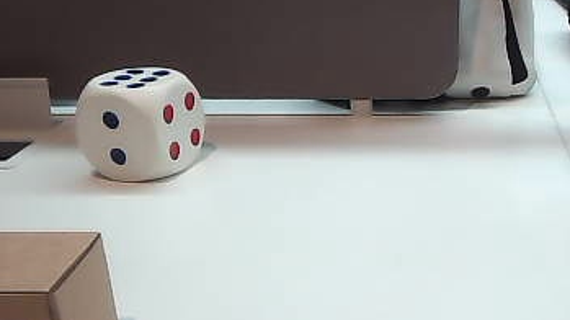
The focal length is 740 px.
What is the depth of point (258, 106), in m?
0.82
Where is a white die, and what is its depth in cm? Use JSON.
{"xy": [139, 115], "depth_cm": 60.6}
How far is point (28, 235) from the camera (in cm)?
40.1
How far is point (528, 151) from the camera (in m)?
0.68
